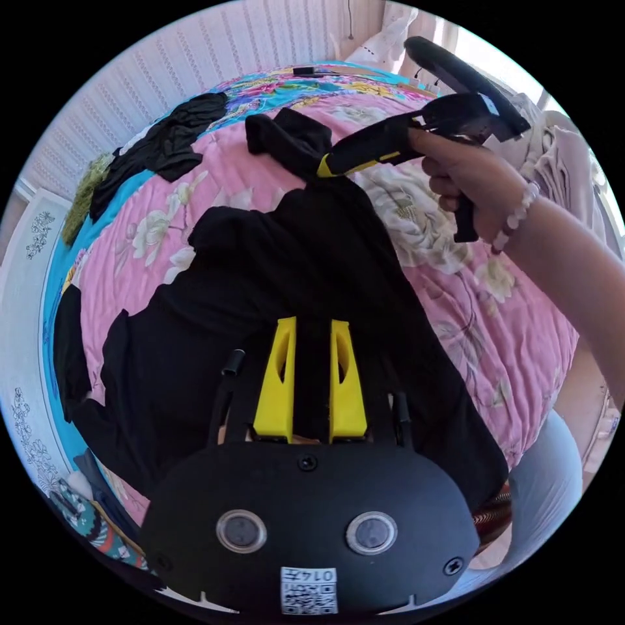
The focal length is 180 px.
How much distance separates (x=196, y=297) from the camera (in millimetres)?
179

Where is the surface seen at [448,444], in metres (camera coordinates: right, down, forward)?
(0.140, 0.131, 0.134)

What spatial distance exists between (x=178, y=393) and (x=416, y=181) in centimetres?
42.5

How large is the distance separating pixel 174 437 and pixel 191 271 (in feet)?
0.65

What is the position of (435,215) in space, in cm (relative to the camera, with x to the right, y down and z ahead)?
(16.7, -14.3, 19.8)

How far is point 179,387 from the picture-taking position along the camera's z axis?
0.535ft

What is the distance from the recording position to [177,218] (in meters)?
0.21

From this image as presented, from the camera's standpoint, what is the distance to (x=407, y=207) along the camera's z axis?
0.668 ft

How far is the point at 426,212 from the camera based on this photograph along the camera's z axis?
0.655 feet

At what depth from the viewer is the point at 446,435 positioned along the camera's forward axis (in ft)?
0.45

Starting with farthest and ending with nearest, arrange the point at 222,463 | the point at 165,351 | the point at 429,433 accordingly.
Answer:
the point at 165,351, the point at 429,433, the point at 222,463

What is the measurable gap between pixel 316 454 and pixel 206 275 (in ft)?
0.68

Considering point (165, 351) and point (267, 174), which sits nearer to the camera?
point (165, 351)

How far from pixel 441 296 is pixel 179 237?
0.35m

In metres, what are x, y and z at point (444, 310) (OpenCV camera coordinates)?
(0.145, -0.010, 0.176)

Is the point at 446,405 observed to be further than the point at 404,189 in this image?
No

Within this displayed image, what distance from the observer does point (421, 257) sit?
19.3 centimetres

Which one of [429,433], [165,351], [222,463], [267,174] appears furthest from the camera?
[267,174]

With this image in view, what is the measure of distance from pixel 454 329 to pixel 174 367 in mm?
318

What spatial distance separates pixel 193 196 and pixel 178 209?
33 mm

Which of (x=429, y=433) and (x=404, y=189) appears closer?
(x=429, y=433)

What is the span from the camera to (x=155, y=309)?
7.13 inches

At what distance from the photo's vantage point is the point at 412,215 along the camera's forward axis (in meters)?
0.20
